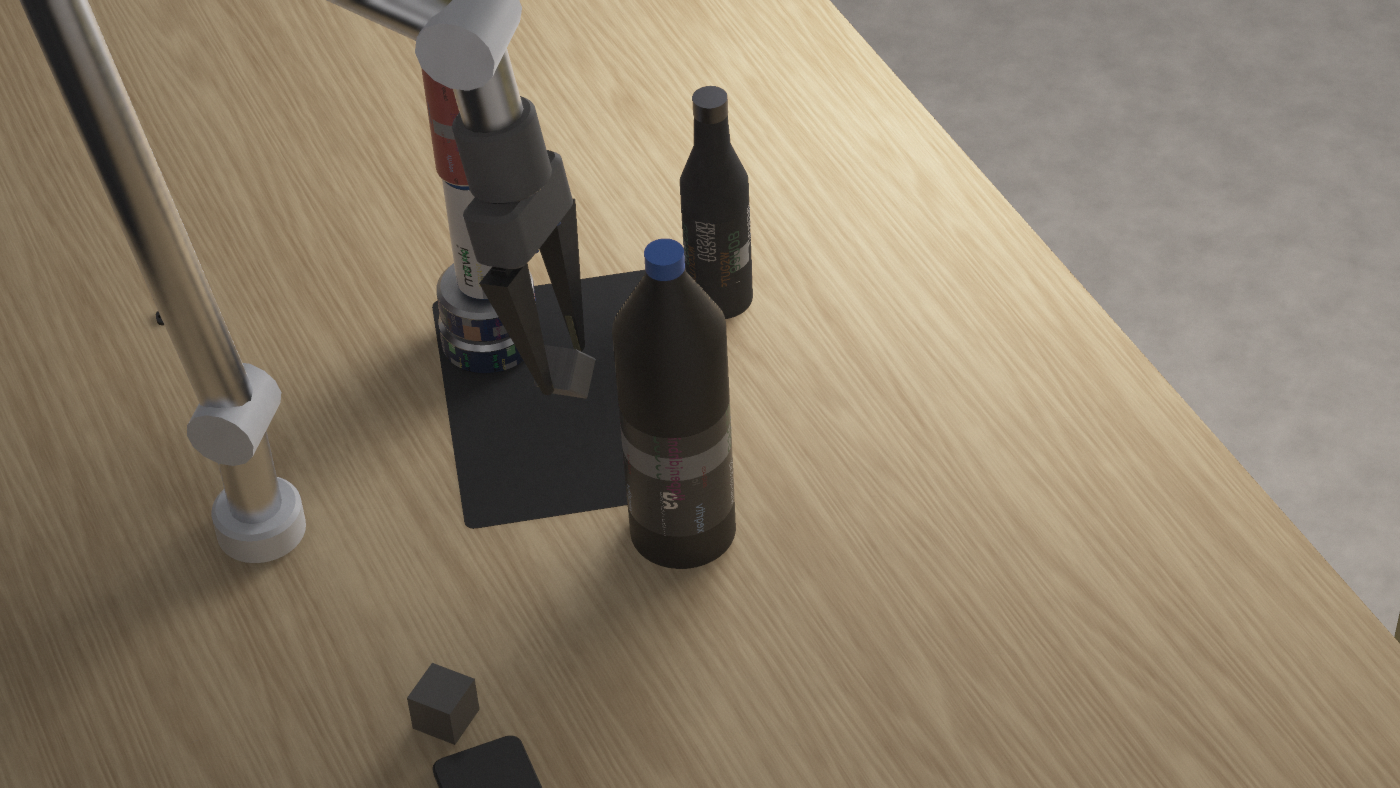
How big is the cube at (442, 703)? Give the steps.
True size ≈ 5.3 cm
Edge pixels: (430, 735), (455, 672)
Apparent size = sqrt((455 - 430)^2 + (735 - 672)^2) = 68 px
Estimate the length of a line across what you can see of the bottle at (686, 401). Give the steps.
True size ≈ 8.6 cm
Edge pixels: (619, 408), (729, 398)
Apparent size = sqrt((729 - 619)^2 + (408 - 398)^2) = 110 px
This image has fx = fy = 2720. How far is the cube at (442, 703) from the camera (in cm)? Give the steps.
Distance = focal length * true size / apparent size = 2720 * 5.3 / 68 = 212.0 cm
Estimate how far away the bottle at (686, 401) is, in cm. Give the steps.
Distance = focal length * true size / apparent size = 2720 * 8.6 / 110 = 212.7 cm
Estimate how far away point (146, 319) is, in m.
2.465
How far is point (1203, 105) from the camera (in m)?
4.086
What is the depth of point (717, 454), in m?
2.153
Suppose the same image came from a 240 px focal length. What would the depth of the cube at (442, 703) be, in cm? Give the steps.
Distance = focal length * true size / apparent size = 240 * 5.3 / 68 = 18.7 cm
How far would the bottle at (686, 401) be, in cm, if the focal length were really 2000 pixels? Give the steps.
Distance = focal length * true size / apparent size = 2000 * 8.6 / 110 = 156.4 cm
